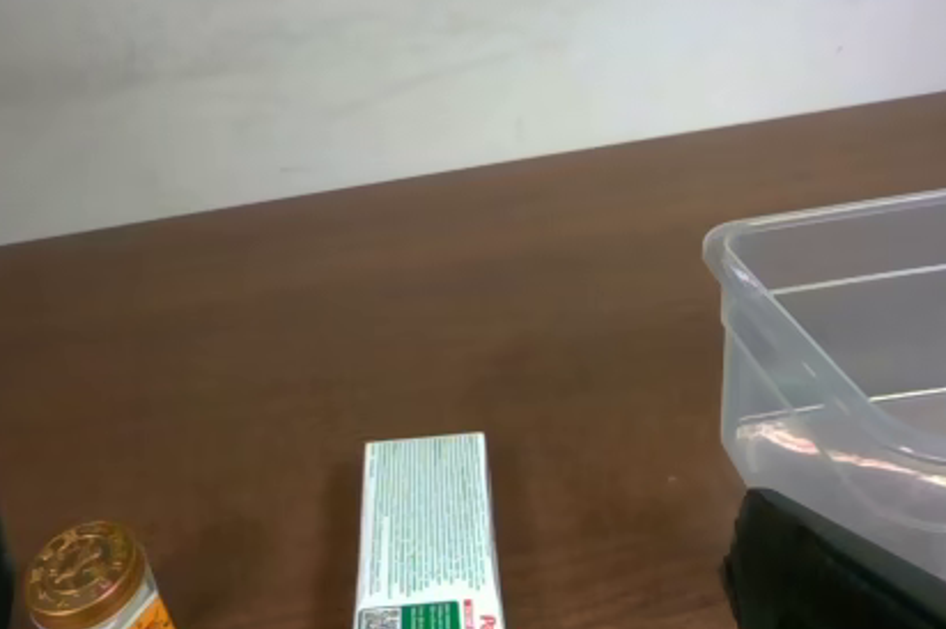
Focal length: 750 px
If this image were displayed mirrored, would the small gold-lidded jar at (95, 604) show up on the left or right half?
Right
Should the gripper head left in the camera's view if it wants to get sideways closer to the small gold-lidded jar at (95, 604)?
Yes
